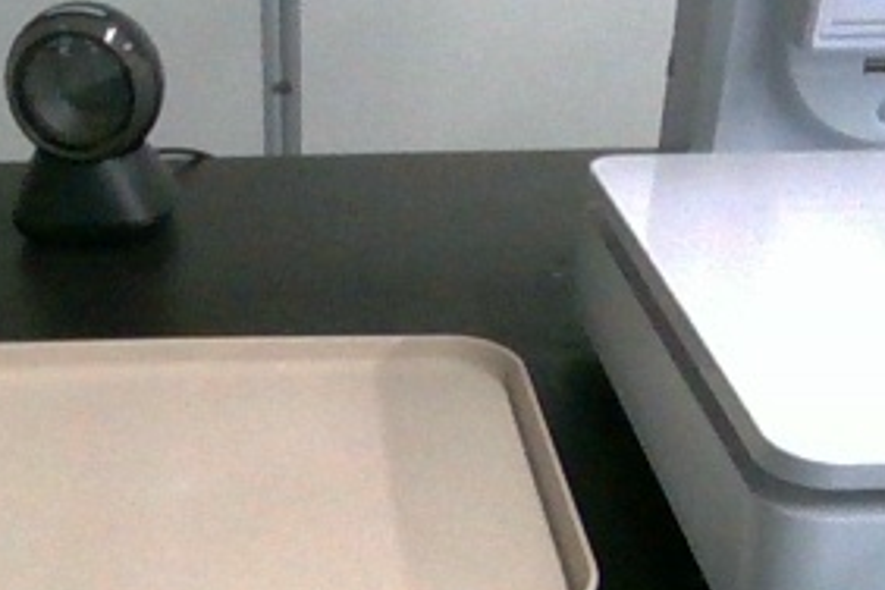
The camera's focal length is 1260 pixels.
Prompt: Width of the round black barcode scanner at (83, 76) please. [mm] Answer in JSON.
Response: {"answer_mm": 79}

Prompt: If you measured from the camera, would the beige tray at (61, 494) or the round black barcode scanner at (83, 76) be closer? Answer in JSON.
Response: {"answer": "beige tray"}

